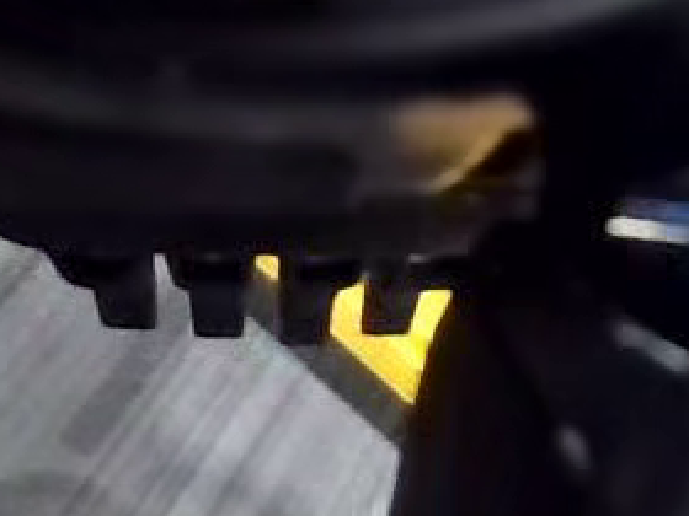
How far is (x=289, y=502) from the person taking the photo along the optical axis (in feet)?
2.25

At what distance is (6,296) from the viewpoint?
610 millimetres

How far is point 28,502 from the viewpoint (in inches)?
22.40

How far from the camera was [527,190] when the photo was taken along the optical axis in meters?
0.06

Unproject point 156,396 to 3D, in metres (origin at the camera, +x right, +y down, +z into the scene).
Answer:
(-0.172, 0.126, 0.649)

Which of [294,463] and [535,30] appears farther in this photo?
[294,463]

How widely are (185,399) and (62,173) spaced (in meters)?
0.64

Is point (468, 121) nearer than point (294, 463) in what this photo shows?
Yes

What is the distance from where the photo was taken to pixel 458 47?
0.05m

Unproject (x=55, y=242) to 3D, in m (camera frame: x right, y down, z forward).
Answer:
(-0.026, -0.002, 0.066)

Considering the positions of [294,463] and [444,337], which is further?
[294,463]

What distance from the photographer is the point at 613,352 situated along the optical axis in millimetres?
42

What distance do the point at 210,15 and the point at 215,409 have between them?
0.66 meters

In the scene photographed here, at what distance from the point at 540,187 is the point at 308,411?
0.69 meters

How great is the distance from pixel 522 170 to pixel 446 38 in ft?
0.04

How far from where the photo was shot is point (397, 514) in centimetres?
6.4

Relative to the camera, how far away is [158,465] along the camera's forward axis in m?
0.63

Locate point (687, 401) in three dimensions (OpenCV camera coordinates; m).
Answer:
(0.017, 0.007, 0.038)

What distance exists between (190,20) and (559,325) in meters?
0.03

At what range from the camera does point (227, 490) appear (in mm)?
658
